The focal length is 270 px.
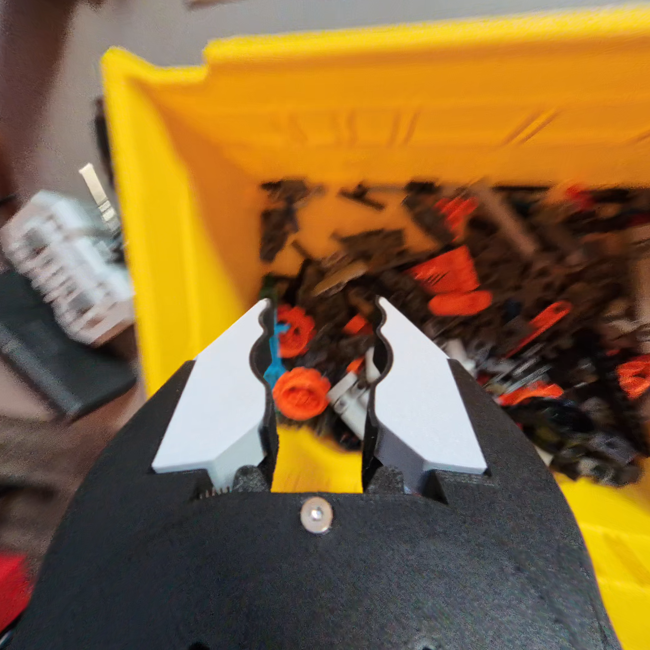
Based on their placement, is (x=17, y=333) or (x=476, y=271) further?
(x=17, y=333)

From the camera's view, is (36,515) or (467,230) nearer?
(467,230)

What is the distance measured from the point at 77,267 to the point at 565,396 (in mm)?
335

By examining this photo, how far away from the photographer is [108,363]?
0.758ft

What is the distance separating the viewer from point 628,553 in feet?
0.469

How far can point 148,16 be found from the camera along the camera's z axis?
0.562 ft

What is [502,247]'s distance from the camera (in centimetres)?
16.2

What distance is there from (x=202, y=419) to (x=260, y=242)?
5.58 inches

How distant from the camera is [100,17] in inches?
6.93

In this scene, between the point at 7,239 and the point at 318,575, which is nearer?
the point at 318,575

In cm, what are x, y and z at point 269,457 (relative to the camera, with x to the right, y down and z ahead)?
(-1.6, 3.8, 7.8)

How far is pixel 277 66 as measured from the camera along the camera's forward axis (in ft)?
0.272

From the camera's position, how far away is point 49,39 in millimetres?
184

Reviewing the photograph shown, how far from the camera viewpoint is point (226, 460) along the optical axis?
6.5 centimetres

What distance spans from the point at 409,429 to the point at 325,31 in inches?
8.55

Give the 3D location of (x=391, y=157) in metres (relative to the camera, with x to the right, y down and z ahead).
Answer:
(0.033, -0.083, 0.135)

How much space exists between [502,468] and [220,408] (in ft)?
0.233
